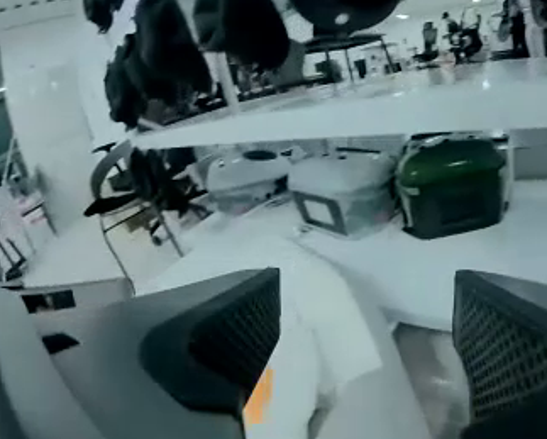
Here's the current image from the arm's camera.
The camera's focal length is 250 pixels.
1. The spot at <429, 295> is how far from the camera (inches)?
Close to 20 in.
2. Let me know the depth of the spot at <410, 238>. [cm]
About 67 cm from the camera.
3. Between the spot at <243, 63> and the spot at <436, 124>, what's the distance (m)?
Around 0.32 m, point to point.
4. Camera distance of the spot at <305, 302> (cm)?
The camera is 47 cm from the spot at <305, 302>.
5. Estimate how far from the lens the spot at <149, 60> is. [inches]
I'd say 19 in.
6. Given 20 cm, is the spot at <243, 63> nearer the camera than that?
no
